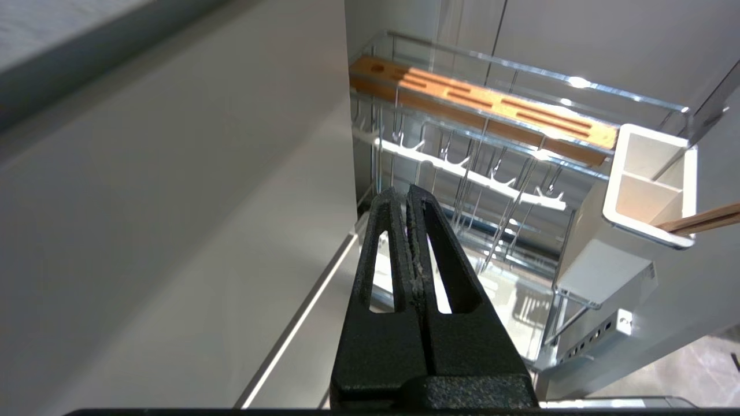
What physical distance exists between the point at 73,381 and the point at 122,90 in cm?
16.3

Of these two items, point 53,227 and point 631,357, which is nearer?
point 53,227

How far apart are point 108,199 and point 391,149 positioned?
0.398 m

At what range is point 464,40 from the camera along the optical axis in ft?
1.974

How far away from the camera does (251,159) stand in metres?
0.270

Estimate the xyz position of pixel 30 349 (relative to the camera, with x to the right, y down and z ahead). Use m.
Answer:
(-0.161, 0.065, 0.177)

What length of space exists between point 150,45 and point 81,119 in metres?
0.047

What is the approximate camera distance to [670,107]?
55.4cm

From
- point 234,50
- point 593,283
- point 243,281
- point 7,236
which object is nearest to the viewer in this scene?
point 7,236

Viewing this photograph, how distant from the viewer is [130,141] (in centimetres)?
18.2

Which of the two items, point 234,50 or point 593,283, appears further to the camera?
point 593,283

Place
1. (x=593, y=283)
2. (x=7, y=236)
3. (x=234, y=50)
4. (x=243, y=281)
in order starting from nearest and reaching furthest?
(x=7, y=236) < (x=234, y=50) < (x=243, y=281) < (x=593, y=283)

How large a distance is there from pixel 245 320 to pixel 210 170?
174mm

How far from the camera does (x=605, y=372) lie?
0.526 metres

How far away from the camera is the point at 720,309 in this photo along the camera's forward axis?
34.8 cm

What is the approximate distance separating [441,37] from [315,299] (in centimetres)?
43.4

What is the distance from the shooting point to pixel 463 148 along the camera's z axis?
0.535m

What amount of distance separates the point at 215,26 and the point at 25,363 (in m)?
0.193

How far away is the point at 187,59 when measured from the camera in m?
0.193

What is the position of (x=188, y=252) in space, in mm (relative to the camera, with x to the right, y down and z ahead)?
(-120, 26, 249)

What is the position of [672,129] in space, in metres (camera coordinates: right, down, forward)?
(0.479, -0.133, 0.581)

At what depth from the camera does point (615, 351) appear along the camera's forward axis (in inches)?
20.27

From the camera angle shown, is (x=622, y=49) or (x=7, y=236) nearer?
(x=7, y=236)
